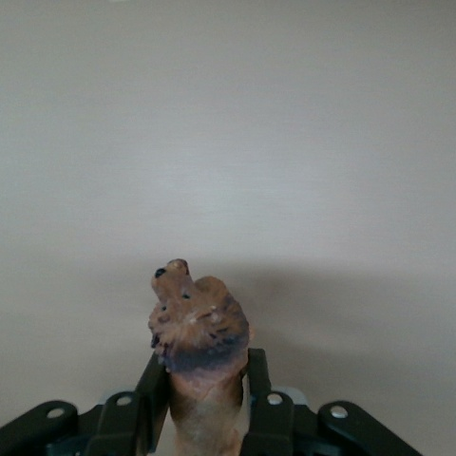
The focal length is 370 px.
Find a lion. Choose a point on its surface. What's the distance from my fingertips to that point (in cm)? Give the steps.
Where the fingertips would meet: at (207, 371), depth ≈ 16.4 cm
Lion: at (199, 332), depth ≈ 11.8 cm
Ahead = object depth - fingertip depth = 11.8 - 16.4 = -4.6 cm
Right of the fingertips ≈ 0.0 cm
Down from the fingertips ≈ -3.0 cm
Distance = √(ahead² + right² + down²) = √((-4.6)² + 0.0² + (-3.0)²) = 5.5 cm
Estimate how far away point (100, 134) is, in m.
0.241
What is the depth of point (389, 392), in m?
0.229
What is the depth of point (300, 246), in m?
0.232
